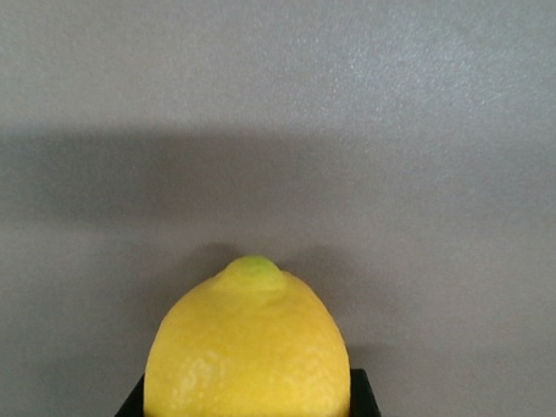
Input: Looking at this photo, what's the depth of the surface at <502, 78> in inches? Use a full sentence.
Output: From the viewpoint of this photo, the surface at <502, 78> is 5.9 in away.
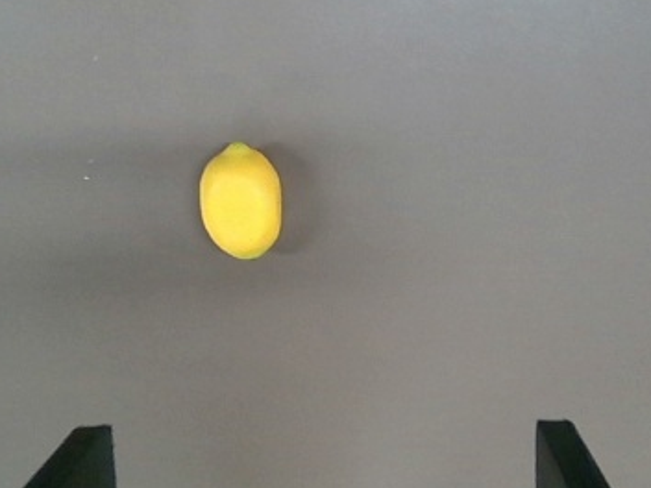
Input: Looking at this photo, what's the depth of the surface at <577, 270> in inches? Use a full sentence.
Output: From the viewpoint of this photo, the surface at <577, 270> is 23.2 in away.
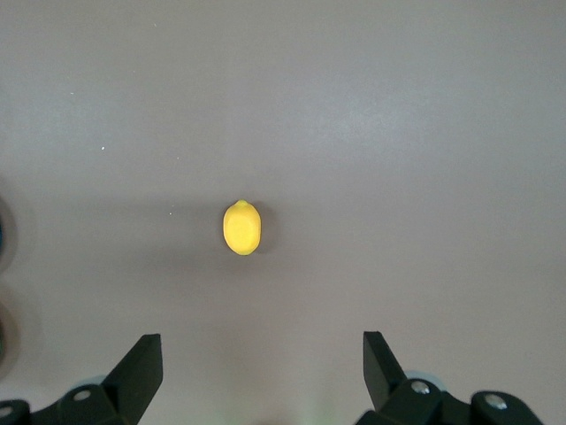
Input: Looking at this photo, what's the depth of the surface at <437, 33> in inches? Use a full sentence.
Output: From the viewpoint of this photo, the surface at <437, 33> is 20.8 in away.
